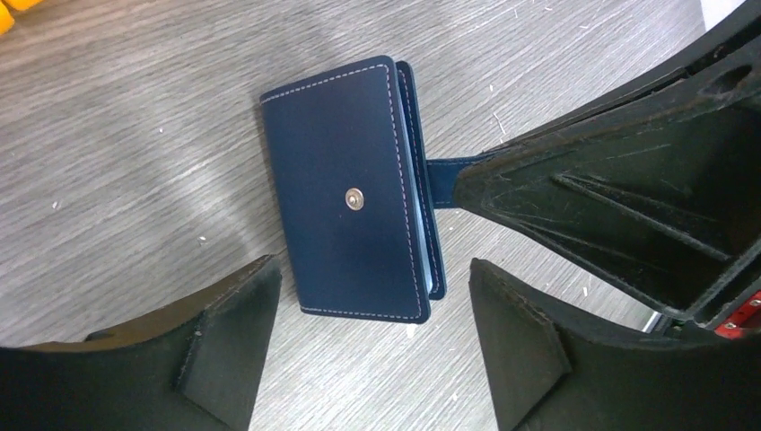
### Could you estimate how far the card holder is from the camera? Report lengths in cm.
approximately 15.6 centimetres

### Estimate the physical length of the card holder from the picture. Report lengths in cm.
approximately 10.6 centimetres

